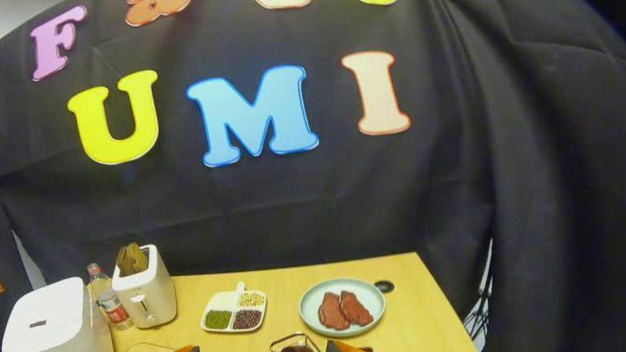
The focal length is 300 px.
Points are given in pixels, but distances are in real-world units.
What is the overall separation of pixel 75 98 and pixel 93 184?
0.345 meters

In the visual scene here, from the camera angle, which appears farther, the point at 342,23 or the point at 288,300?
the point at 342,23

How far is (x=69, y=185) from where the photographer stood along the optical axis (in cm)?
72.5

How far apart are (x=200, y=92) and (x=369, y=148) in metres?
0.519

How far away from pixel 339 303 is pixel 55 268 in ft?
3.477

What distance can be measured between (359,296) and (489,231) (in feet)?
1.596

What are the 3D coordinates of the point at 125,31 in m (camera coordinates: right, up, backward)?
(-0.551, 0.580, -0.683)

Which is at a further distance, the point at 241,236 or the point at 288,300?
the point at 241,236

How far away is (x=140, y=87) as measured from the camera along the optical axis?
72.7cm

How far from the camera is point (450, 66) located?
0.814 meters

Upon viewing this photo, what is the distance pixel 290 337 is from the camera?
1.447 ft

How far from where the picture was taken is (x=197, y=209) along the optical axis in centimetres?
82.5

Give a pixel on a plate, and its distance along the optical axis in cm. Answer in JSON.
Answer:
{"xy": [341, 308], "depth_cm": 58.8}

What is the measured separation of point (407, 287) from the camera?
658 millimetres

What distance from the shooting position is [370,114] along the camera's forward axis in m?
0.827

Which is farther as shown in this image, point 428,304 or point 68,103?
point 68,103

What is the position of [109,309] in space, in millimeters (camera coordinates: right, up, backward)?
(-495, -358, -511)

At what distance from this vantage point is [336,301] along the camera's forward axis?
614 mm
